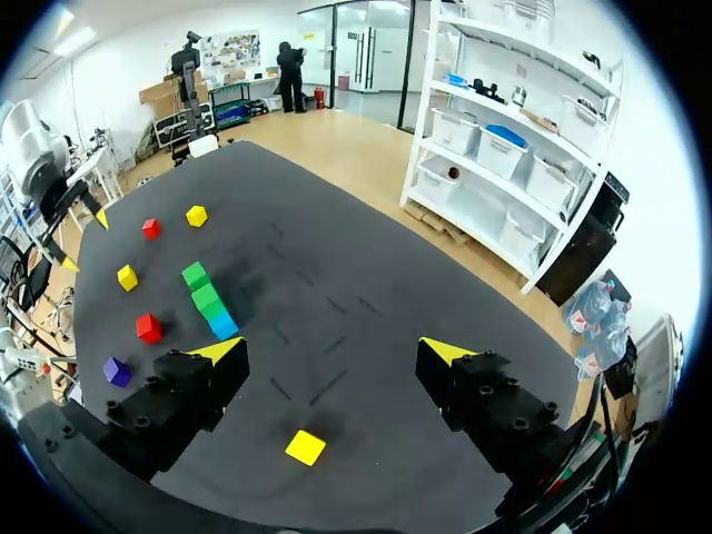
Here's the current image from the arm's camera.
How far is the spot at pixel [427, 333] from the spot at pixel [198, 86]? Give it in m.

about 3.755 m

If I'm looking through this camera, how far away is the spot at pixel [414, 364]? Give it in m.

about 0.265 m

Checking: how far is the spot at pixel [162, 239] from my camera right now? Give it in m.

about 0.390 m

Measure how far the spot at pixel [338, 79] and the spot at pixel [259, 208] are from each other. Give it in m.

about 4.081 m

Tell me the distance from the viewpoint to the spot at pixel [427, 333]. Give it in m.

about 0.295 m

If I'm looking through this camera, how far away is the spot at pixel [259, 208]? Give it in m.

about 0.460 m

